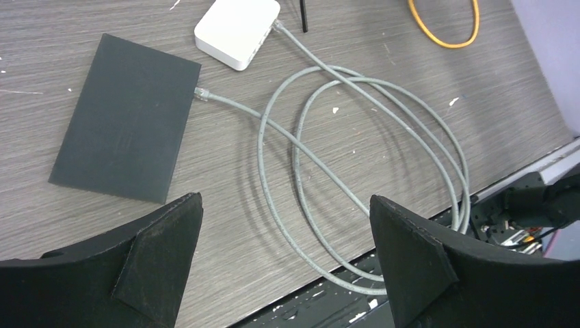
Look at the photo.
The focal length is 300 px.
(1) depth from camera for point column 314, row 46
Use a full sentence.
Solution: The scene depth at point column 314, row 46 is 16.4 inches.
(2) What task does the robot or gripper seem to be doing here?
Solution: Handling a network cable
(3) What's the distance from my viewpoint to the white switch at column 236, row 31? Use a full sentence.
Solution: The camera is separated from the white switch at column 236, row 31 by 13.7 inches.
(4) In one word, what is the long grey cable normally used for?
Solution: Networking
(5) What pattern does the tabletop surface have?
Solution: Wood grain
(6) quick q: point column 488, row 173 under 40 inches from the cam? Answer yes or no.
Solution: Yes
